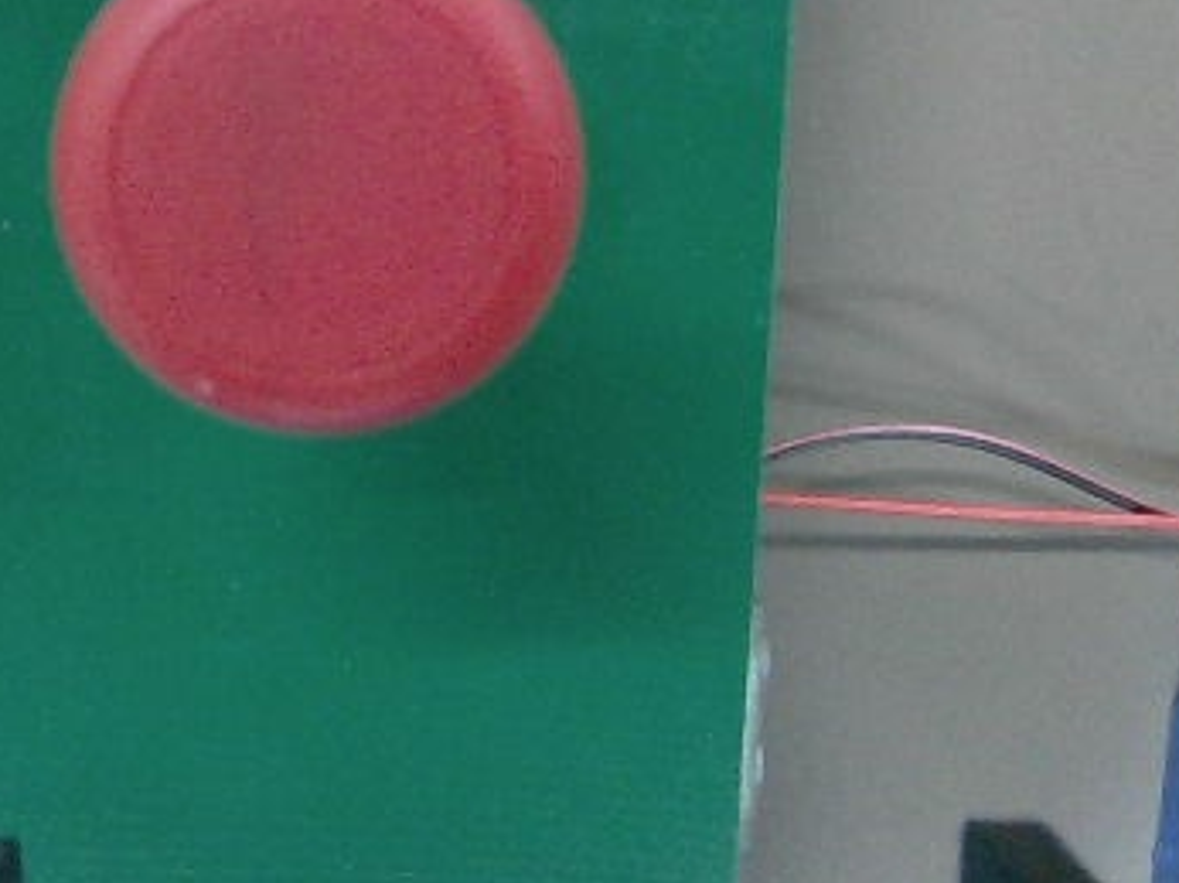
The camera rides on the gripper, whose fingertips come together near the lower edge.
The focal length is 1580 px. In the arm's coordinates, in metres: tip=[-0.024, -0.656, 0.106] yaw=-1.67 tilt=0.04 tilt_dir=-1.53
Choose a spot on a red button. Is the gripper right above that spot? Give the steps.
Red button: pixel (325, 144)
Spot straight below the gripper: (450, 738)
Error right in the image ≈ -0.013 m
Error up in the image ≈ 0.073 m
Image right, in the arm's axes = (cos(yaw), sin(yaw)) = (cos(-1.67), sin(-1.67)) = (-0.099, -0.995)
Image up, in the arm's axes = (-sin(yaw), cos(yaw)) = (0.995, -0.099)
Move = error right × image right + error up × image up = -0.013 × (-0.099, -0.995) + 0.073 × (0.995, -0.099) = (0.074, 0.006) m
Goal = tip + move = (-0.024, -0.656) + (0.074, 0.006) = (0.050, -0.650) m
Distance to move = √(0.074² + 0.006²) = 0.074 m
Lined up (within 0.02 m)? 0.074 ≥ 0.02, so no
